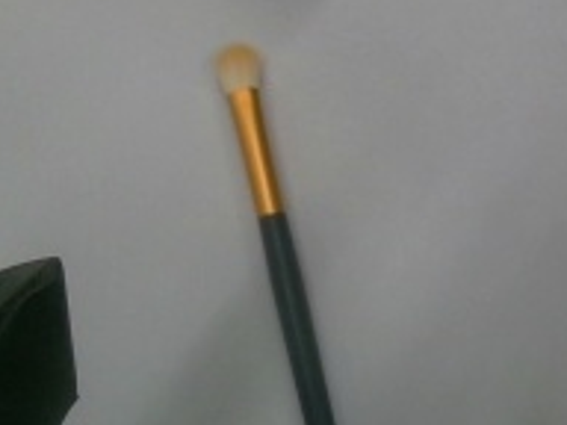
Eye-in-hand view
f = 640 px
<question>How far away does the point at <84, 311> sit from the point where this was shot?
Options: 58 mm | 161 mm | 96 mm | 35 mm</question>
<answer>161 mm</answer>
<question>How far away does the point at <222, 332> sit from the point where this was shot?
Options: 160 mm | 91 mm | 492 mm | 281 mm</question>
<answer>160 mm</answer>
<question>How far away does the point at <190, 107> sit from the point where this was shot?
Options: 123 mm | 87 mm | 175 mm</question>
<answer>175 mm</answer>
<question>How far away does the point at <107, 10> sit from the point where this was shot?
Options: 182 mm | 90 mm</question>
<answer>182 mm</answer>
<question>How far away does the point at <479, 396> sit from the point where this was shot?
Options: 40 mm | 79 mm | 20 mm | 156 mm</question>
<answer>156 mm</answer>
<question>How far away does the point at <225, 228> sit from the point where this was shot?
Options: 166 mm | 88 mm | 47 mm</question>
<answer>166 mm</answer>
